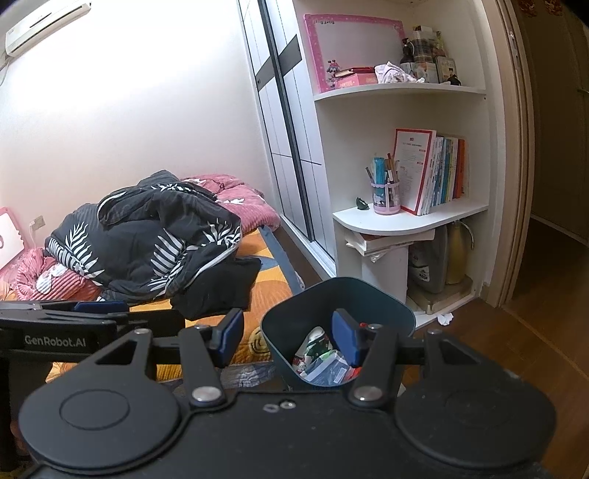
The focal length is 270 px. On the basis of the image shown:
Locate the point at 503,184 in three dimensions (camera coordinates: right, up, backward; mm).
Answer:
(746, 235, -727)

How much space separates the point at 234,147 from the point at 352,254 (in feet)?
4.08

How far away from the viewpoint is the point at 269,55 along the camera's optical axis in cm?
111.4

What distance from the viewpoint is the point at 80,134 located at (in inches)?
55.61

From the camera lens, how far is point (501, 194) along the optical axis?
2.461 feet

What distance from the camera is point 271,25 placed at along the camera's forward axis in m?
1.03

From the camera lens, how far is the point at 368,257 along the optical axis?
37.12 inches

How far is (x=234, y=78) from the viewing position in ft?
5.28

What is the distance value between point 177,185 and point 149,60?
4.576ft

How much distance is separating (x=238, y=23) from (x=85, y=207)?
5.367ft

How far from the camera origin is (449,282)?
0.97 meters

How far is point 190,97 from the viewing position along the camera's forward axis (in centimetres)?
157.8

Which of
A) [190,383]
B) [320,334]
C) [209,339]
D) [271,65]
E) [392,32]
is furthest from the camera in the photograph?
[271,65]

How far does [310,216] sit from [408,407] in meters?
1.46

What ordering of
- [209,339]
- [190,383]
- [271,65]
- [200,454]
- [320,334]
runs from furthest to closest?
[271,65] > [320,334] > [209,339] > [190,383] > [200,454]

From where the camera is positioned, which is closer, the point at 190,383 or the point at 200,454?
the point at 200,454

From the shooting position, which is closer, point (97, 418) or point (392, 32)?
point (97, 418)

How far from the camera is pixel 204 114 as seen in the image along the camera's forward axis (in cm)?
165.6

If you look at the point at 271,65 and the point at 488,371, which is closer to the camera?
the point at 488,371

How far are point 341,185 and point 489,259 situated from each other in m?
0.67

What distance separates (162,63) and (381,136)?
159.5cm

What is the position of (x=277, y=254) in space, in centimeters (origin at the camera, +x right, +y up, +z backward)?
(-4.0, -1.0, -81.3)

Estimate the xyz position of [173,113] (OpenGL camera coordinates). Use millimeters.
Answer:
(-809, 945, -1588)
